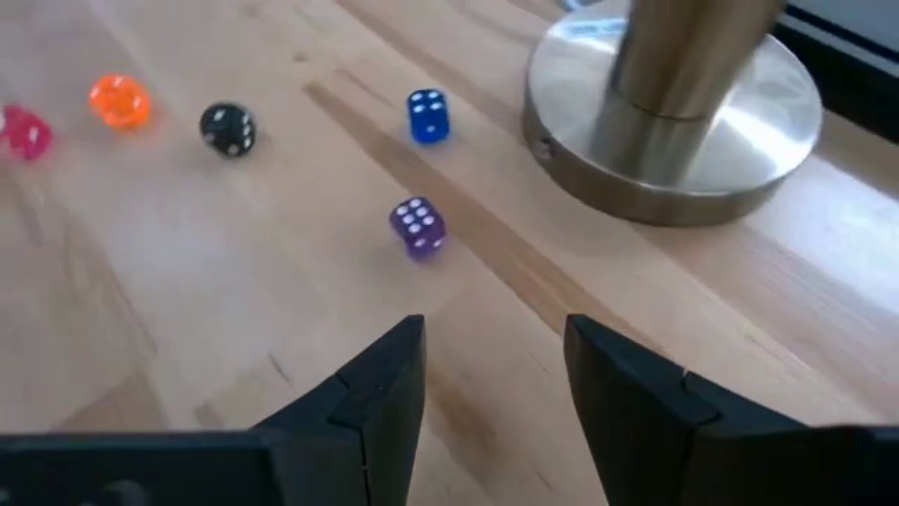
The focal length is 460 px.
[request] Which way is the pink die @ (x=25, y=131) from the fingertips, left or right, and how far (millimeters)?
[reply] Left by 172 millimeters.
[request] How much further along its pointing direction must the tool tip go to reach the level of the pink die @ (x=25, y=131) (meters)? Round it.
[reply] ~0.08 meters.
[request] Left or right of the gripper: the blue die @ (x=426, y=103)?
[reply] Left.
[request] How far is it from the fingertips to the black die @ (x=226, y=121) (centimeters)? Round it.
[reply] ~13 centimeters.
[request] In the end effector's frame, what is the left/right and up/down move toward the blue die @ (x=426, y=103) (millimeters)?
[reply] Left by 23 millimeters and up by 49 millimeters.
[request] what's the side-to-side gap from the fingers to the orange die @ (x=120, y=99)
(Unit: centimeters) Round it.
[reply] Left by 14 centimeters.
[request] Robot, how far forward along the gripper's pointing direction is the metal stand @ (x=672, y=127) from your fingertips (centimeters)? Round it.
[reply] ~6 centimeters.
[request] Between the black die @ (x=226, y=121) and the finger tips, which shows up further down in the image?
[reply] The finger tips.
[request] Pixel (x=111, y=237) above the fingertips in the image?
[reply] Yes.
